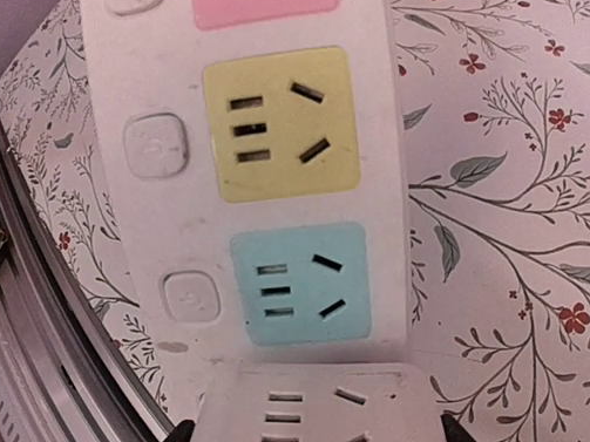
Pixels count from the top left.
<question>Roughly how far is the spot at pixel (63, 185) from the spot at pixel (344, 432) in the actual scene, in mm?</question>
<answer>294 mm.</answer>
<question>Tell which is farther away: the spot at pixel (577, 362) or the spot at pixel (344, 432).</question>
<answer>The spot at pixel (577, 362).</answer>
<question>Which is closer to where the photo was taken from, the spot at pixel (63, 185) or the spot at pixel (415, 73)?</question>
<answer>The spot at pixel (415, 73).</answer>
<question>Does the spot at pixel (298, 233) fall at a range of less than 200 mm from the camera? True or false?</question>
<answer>True.</answer>
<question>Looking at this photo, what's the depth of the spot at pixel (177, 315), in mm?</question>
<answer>102 mm.</answer>
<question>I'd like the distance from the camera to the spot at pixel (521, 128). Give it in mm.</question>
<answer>182 mm.</answer>
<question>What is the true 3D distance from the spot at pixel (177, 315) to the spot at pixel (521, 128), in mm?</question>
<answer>184 mm.</answer>
